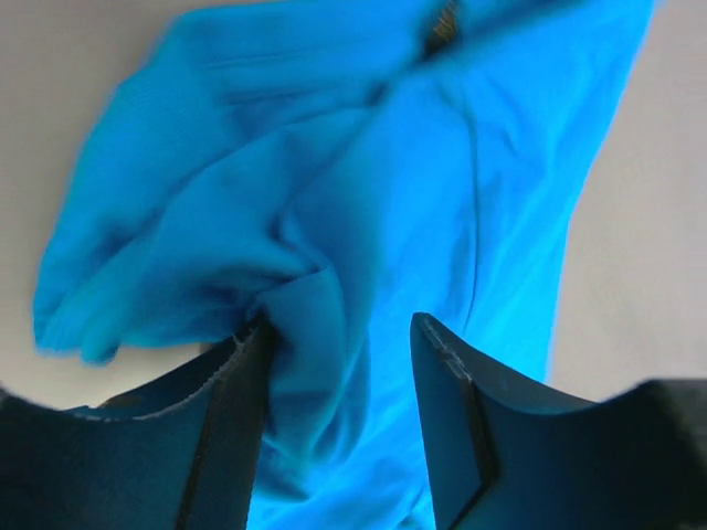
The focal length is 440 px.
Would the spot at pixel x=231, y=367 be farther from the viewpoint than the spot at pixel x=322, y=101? No
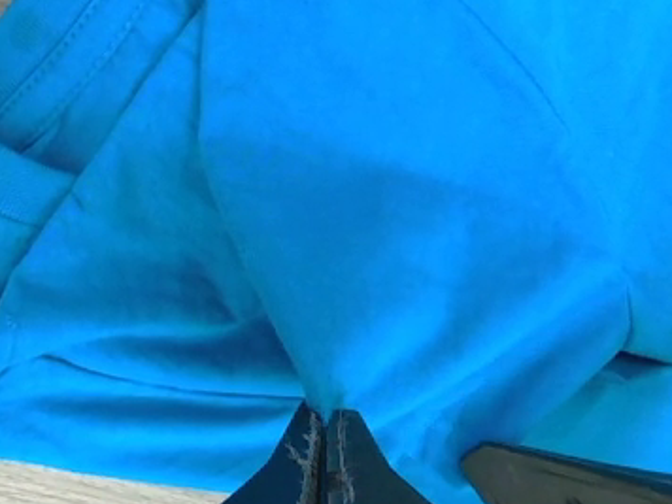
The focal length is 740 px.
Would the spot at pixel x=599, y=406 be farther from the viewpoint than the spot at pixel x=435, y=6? Yes
